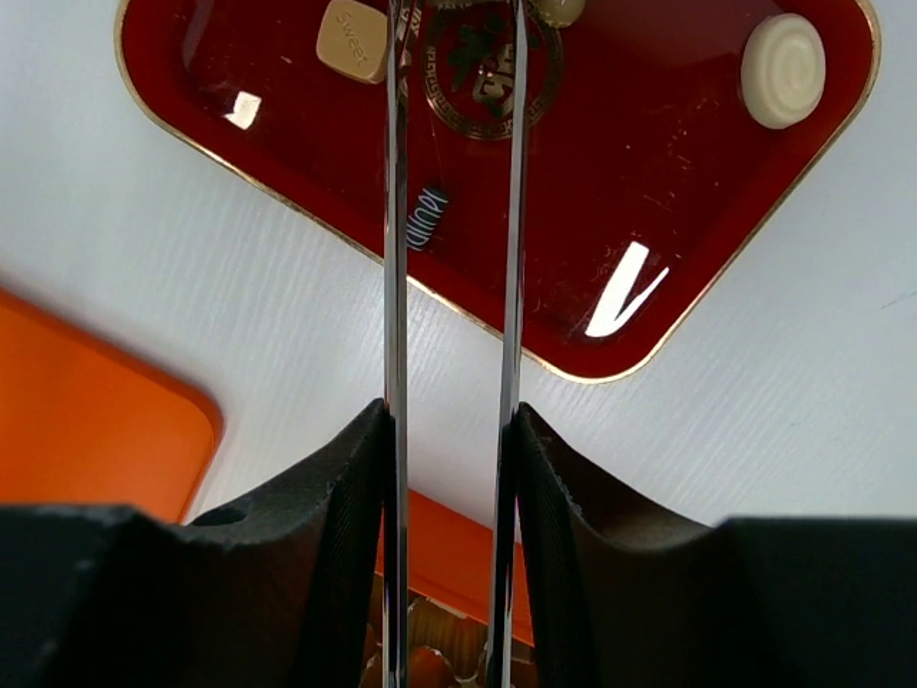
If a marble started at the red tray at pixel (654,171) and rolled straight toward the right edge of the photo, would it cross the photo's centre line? no
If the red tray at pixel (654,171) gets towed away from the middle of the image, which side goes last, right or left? left
